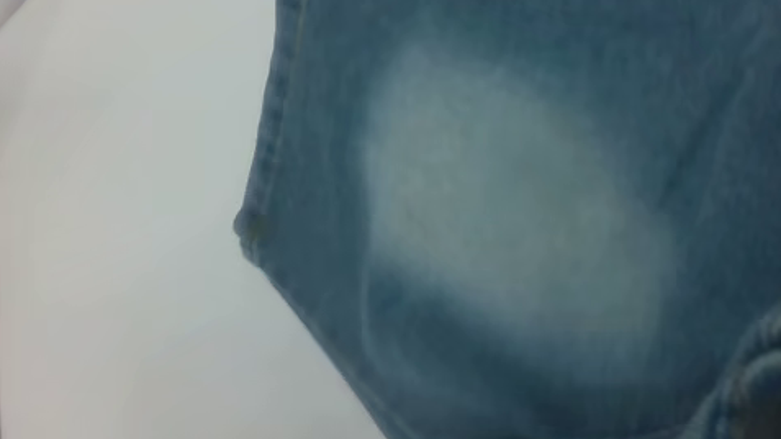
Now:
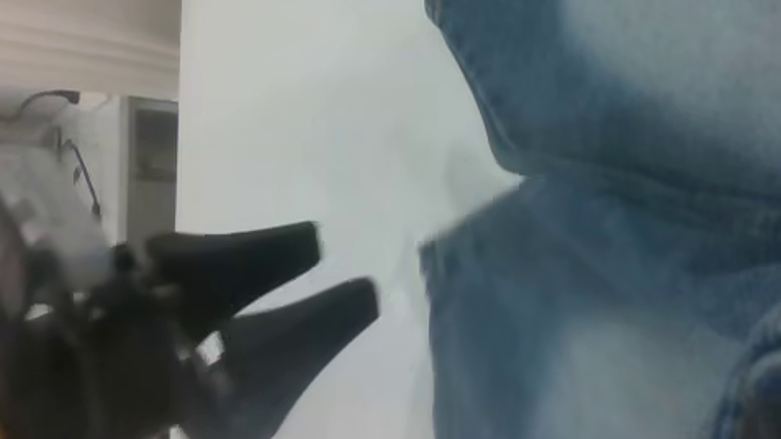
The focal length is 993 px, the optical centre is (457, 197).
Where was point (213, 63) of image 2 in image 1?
[20, 228]
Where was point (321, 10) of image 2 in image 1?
[121, 169]
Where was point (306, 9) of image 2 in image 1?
[106, 168]
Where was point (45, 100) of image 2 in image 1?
out of view
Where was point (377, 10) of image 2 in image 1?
[173, 166]
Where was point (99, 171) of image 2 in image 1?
out of view
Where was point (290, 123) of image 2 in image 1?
[102, 284]
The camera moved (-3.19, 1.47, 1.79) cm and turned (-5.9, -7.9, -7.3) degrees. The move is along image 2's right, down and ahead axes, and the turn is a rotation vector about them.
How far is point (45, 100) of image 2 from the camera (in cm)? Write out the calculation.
Match in image 1: out of view, so can't triangulate
Depth ~ 207.6 cm
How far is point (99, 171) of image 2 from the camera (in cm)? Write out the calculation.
Match in image 1: out of view, so can't triangulate
Depth ~ 183.5 cm
